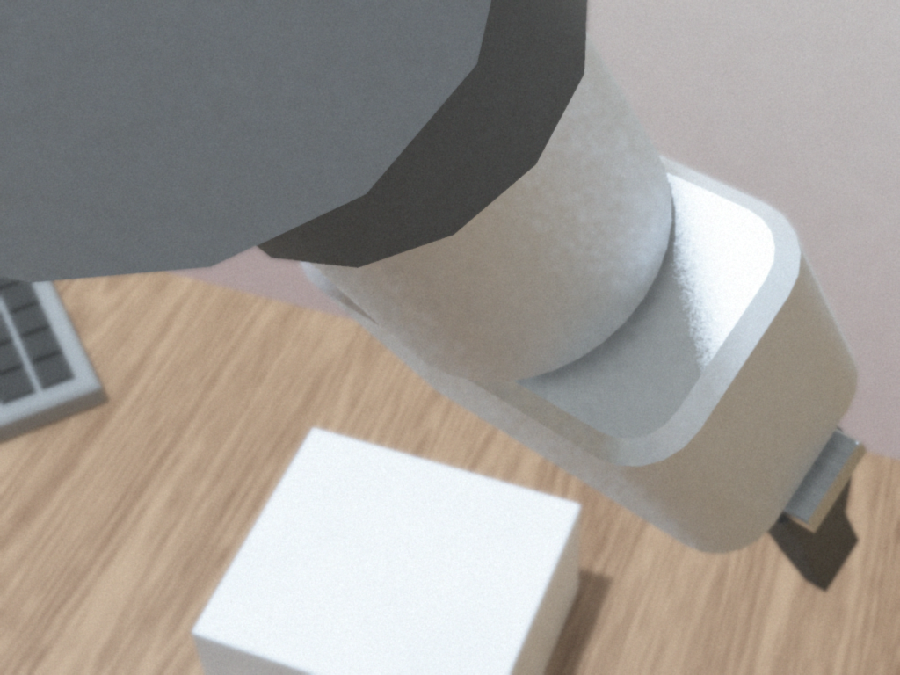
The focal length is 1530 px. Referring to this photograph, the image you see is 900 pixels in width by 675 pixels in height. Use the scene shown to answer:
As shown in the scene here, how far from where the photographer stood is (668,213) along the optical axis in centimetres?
24.1

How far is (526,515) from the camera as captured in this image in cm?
59.9

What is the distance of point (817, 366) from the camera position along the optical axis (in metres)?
0.26

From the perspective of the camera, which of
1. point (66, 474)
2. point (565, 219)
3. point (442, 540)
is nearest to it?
point (565, 219)

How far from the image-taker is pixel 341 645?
0.56 metres

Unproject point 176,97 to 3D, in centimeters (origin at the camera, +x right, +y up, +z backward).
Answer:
(-2.4, 2.1, -13.5)

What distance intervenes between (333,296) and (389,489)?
13.61 inches

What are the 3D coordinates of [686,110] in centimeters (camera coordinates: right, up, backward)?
(13.4, 12.8, -86.4)

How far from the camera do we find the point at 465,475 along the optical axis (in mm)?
614

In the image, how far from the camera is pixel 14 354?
72.9cm

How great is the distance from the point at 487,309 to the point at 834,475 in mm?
93

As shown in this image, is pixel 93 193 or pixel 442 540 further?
pixel 442 540

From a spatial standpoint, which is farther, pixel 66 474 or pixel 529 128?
pixel 66 474

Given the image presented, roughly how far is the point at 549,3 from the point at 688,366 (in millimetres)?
72

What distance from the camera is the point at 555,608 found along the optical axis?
23.81 inches

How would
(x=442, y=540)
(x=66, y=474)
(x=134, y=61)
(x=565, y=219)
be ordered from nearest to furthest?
(x=134, y=61) → (x=565, y=219) → (x=442, y=540) → (x=66, y=474)

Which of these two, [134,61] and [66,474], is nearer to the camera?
[134,61]

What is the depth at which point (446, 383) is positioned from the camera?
28.7 centimetres

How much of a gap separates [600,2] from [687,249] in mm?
617

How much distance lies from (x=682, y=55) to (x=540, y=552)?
0.36 metres

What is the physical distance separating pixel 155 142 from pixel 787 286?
0.415 ft

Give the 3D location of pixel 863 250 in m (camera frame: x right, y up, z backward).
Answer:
(0.240, 0.050, -0.888)

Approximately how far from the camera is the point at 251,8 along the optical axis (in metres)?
0.13
